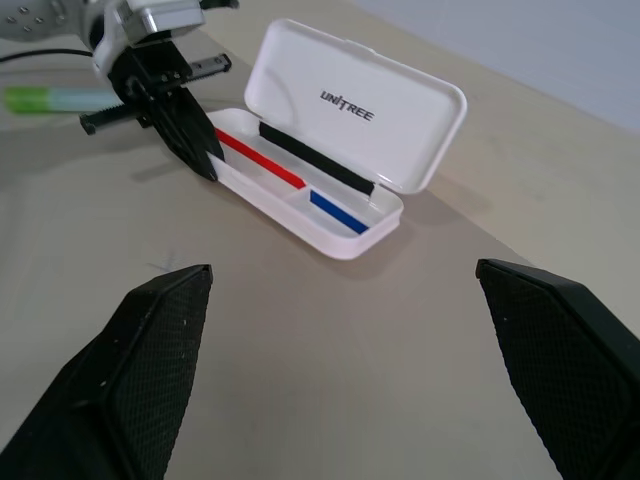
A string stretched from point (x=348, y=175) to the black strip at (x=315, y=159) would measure 1.4 inches.
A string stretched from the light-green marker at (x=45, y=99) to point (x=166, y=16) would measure 7.3 inches.
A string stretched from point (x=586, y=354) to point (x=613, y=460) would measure 0.6 inches.
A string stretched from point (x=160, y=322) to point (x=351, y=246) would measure 8.1 inches.
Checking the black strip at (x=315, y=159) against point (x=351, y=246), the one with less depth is point (x=351, y=246).
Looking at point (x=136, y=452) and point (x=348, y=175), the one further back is point (x=348, y=175).
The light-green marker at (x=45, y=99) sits 14.1 inches from the camera.
